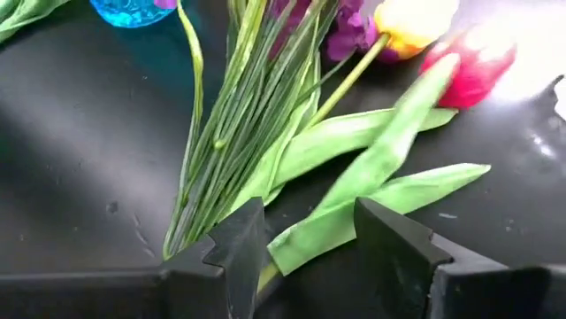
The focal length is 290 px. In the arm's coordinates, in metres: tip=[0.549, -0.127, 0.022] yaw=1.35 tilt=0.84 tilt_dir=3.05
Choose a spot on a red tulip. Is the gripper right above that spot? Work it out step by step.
Red tulip: at (474, 66)
Spot straight below the gripper: (316, 210)
Offset right in the picture ~ 0.067 m
Offset up in the picture ~ 0.053 m
Picture right, in the arm's axes = (cos(yaw), sin(yaw)) = (cos(1.35), sin(1.35)) = (0.219, 0.976)
Picture up, in the arm's axes = (-sin(yaw), cos(yaw)) = (-0.976, 0.219)
Move = offset right * picture right + offset up * picture up = 0.067 * (0.219, 0.976) + 0.053 * (-0.976, 0.219) = (-0.037, 0.077) m
Target = tip + move = (0.549, -0.127) + (-0.037, 0.077) = (0.512, -0.050) m
Distance to move = sqrt((-0.037)**2 + 0.077**2) = 0.085 m
Lined up (within 0.02 m)? 0.085 >= 0.02, so no
